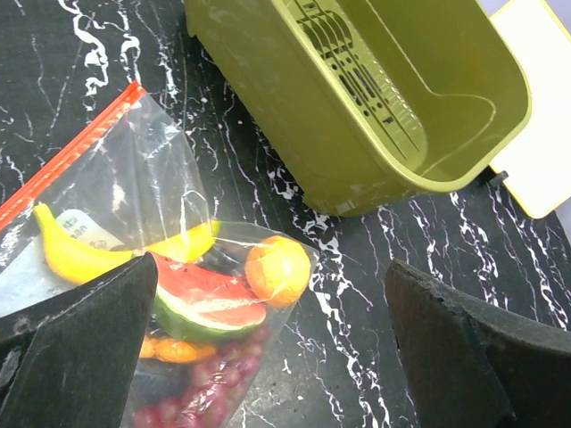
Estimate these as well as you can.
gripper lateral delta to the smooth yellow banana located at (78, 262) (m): left 0.152
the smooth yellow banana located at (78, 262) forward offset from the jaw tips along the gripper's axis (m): 0.085
